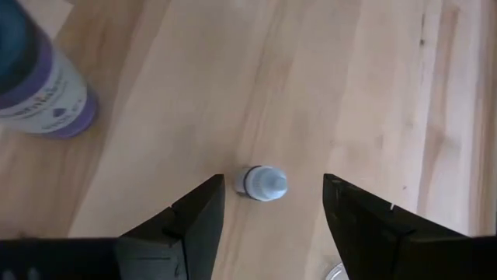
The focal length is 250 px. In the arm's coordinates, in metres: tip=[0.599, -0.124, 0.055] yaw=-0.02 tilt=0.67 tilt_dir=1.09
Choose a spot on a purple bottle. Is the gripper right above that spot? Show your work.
Purple bottle: at (39, 85)
Where the gripper would land: (267, 184)
Offset right in the picture ≈ -0.086 m
Offset up in the picture ≈ 0.027 m
Picture right, in the arm's axes = (cos(yaw), sin(yaw)) = (cos(-0.02), sin(-0.02)) = (1.000, -0.020)
Picture up, in the arm's axes = (-sin(yaw), cos(yaw)) = (0.020, 1.000)
Move = offset right × picture right + offset up × picture up = -0.086 × (1.000, -0.020) + 0.027 × (0.020, 1.000) = (-0.085, 0.029) m
Target = tip + move = (0.599, -0.124) + (-0.085, 0.029) = (0.514, -0.095) m
Length of the move = √((-0.085)² + 0.029²) = 0.090 m
Lined up (within 0.02 m)? 0.090 ≥ 0.02, so no
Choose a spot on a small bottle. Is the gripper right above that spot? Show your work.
Small bottle: at (261, 183)
Where the gripper would land: (267, 184)
Offset right in the picture ≈ -0.003 m
Offset up in the picture ≈ 0.001 m
Picture right, in the arm's axes = (cos(yaw), sin(yaw)) = (cos(-0.02), sin(-0.02)) = (1.000, -0.020)
Picture up, in the arm's axes = (-sin(yaw), cos(yaw)) = (0.020, 1.000)
Move = offset right × picture right + offset up × picture up = -0.003 × (1.000, -0.020) + 0.001 × (0.020, 1.000) = (-0.003, 0.001) m
Target = tip + move = (0.599, -0.124) + (-0.003, 0.001) = (0.596, -0.123) m
Length of the move = √((-0.003)² + 0.001²) = 0.003 m
Lined up (within 0.02 m)? 0.003 < 0.02, so yes
